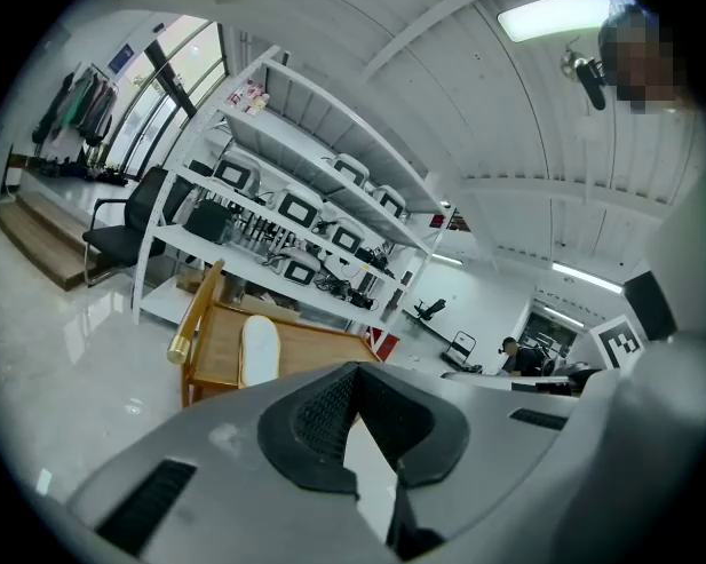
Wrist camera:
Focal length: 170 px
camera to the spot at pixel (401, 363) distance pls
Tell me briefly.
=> About 2.38 m from the camera.
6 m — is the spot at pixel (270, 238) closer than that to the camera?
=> yes
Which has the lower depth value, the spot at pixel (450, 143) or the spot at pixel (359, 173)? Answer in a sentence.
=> The spot at pixel (359, 173) is closest.
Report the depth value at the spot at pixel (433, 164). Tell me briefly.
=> Around 1.86 m.
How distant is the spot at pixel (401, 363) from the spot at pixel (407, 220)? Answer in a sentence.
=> My estimate is 2.00 m.
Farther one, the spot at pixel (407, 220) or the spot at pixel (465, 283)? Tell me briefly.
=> The spot at pixel (465, 283), by depth.
